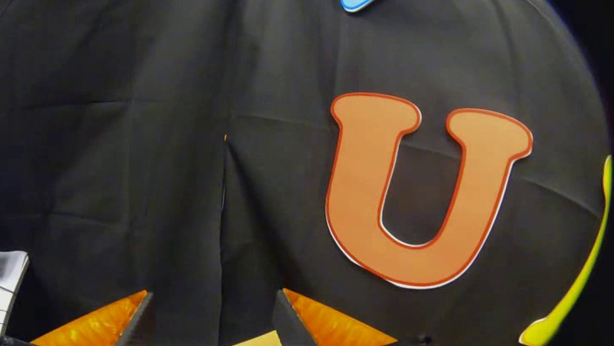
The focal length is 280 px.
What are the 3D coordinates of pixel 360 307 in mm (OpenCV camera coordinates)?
(114, 263, 425)

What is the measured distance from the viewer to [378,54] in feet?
1.354

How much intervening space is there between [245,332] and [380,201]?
2.101 feet

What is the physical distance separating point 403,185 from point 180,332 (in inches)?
33.82

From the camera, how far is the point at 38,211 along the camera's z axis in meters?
0.456

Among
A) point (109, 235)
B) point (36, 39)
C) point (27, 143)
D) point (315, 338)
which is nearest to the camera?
point (315, 338)

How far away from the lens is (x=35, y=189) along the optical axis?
0.436m

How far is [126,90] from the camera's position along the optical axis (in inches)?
19.50

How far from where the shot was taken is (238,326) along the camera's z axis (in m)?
0.694

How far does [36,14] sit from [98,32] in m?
0.199

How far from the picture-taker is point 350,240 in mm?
440

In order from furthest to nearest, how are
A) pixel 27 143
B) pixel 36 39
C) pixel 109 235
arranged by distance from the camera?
pixel 109 235, pixel 27 143, pixel 36 39

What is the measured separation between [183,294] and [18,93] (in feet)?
2.609

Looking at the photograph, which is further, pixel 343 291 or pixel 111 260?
pixel 111 260

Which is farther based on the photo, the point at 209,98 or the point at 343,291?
the point at 209,98

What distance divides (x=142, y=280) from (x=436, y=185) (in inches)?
30.96

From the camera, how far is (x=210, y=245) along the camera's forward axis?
655mm

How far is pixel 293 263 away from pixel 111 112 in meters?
0.572

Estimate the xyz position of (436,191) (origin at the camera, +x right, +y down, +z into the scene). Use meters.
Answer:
(0.189, 0.027, 0.354)

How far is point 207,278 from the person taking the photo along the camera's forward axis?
66.6 centimetres

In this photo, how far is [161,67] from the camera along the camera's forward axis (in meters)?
0.515

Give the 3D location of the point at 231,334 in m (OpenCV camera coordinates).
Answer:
(-0.202, 0.599, 0.710)

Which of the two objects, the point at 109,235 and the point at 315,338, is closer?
the point at 315,338
